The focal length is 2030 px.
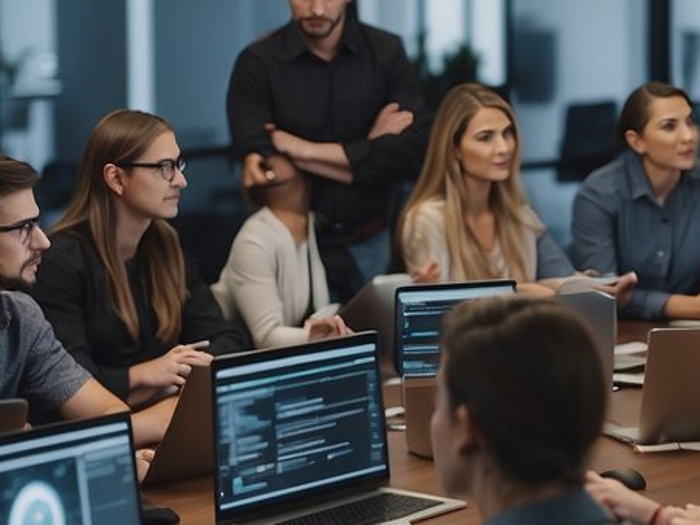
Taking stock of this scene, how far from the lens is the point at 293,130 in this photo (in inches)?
244

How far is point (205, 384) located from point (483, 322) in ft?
4.79

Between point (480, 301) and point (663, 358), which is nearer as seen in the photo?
point (480, 301)

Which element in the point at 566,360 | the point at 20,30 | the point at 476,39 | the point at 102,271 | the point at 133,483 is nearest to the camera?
the point at 566,360

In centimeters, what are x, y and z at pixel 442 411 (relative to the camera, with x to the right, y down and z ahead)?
(10, 17, 231)

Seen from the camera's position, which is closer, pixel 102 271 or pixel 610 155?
pixel 102 271

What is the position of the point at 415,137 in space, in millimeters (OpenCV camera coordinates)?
(200, -381, 6161)

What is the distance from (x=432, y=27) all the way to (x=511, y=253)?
14.7 ft

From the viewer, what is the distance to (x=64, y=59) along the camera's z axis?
831 centimetres

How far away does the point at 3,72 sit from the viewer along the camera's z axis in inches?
319

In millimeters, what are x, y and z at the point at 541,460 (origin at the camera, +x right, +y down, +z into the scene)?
(206, 213, 2180)

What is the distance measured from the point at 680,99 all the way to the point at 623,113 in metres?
0.18

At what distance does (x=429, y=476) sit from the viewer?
3.86 meters

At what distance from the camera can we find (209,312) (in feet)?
16.3

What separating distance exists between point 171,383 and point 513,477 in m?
2.35

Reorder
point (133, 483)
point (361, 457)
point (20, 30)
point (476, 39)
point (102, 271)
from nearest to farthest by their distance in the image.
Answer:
point (133, 483), point (361, 457), point (102, 271), point (20, 30), point (476, 39)

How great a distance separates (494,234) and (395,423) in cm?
139

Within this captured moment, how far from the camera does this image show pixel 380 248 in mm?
6317

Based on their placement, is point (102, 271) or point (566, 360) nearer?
point (566, 360)

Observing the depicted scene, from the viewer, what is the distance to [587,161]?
34.6 feet

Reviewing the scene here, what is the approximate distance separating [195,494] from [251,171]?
7.09 feet

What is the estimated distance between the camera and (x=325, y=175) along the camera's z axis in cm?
606

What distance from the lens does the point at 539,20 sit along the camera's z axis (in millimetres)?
10598
